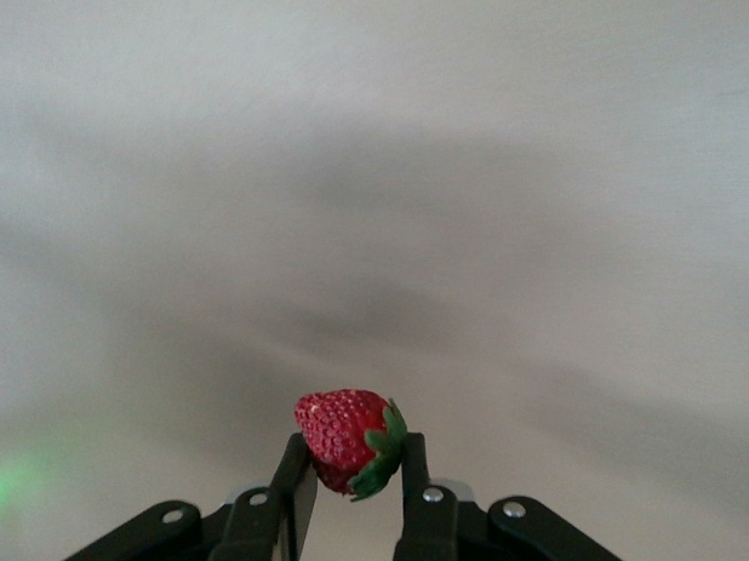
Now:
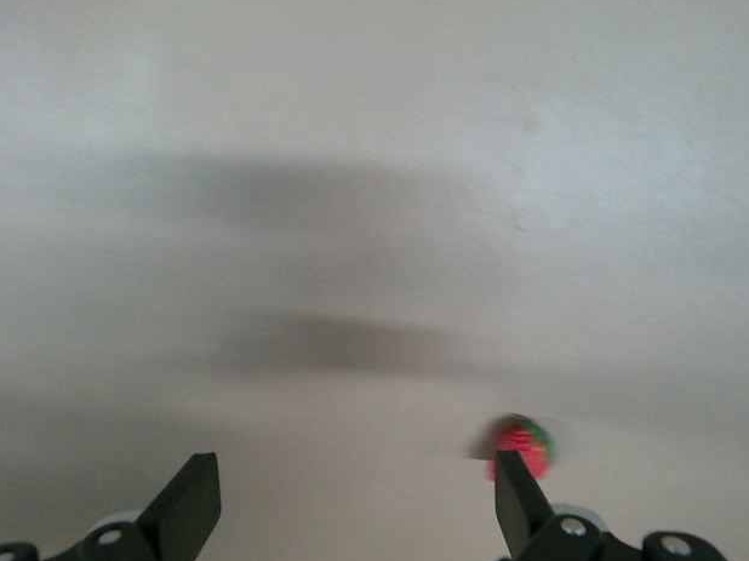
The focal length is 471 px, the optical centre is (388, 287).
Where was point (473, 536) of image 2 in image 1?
out of view
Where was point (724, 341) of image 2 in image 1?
out of view
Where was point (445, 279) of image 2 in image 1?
out of view
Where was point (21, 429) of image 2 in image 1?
[494, 323]
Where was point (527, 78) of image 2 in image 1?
out of view
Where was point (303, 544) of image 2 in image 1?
out of view
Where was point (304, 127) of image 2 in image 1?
out of view
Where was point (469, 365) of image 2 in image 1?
out of view
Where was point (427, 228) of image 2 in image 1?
out of view
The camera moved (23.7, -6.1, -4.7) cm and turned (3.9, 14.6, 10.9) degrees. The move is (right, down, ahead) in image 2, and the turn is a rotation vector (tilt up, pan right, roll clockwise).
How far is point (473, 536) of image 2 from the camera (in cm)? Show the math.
Same point in image 1: out of view, so can't triangulate
Estimated depth ≈ 29.6 cm
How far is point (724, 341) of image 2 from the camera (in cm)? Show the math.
Same point in image 1: out of view, so can't triangulate
Estimated depth ≈ 25.3 cm
